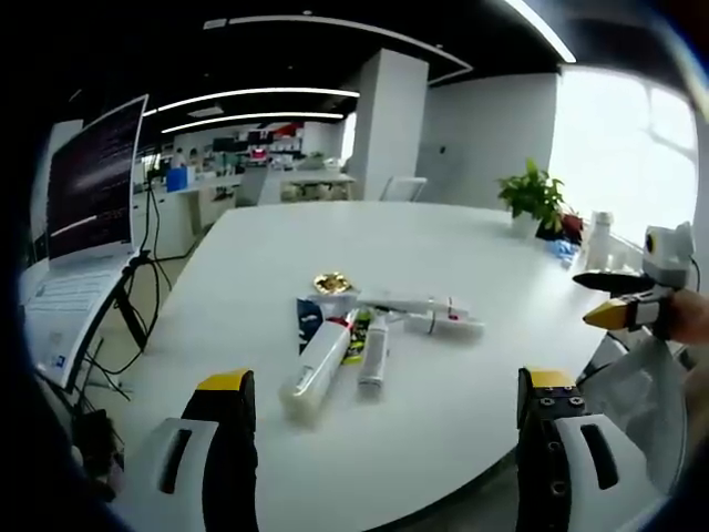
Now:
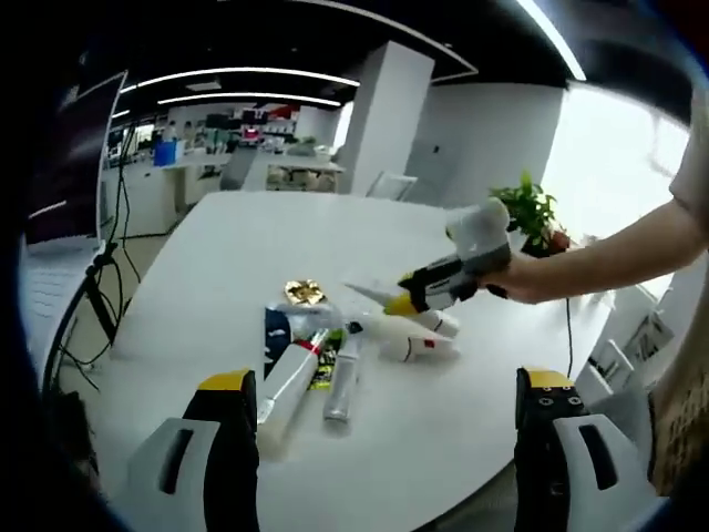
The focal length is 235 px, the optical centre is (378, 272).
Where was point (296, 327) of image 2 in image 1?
[327, 312]
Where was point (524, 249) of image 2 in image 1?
[538, 234]
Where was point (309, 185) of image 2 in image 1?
[322, 198]
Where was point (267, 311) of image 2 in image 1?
[299, 302]
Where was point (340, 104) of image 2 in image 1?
[343, 116]
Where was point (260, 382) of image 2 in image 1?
[295, 360]
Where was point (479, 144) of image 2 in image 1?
[483, 140]
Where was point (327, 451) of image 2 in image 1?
[363, 419]
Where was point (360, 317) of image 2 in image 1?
[386, 300]
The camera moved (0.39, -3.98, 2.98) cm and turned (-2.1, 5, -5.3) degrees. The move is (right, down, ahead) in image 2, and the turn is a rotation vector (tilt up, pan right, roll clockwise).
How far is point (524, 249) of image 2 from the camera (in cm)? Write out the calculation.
Match in image 1: (538, 234)
Lens distortion: too large to triangulate
Depth by eye ≈ 104.3 cm
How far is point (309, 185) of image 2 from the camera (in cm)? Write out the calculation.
Match in image 1: (322, 198)
Lens distortion: too large to triangulate
Depth by eye ≈ 386.1 cm
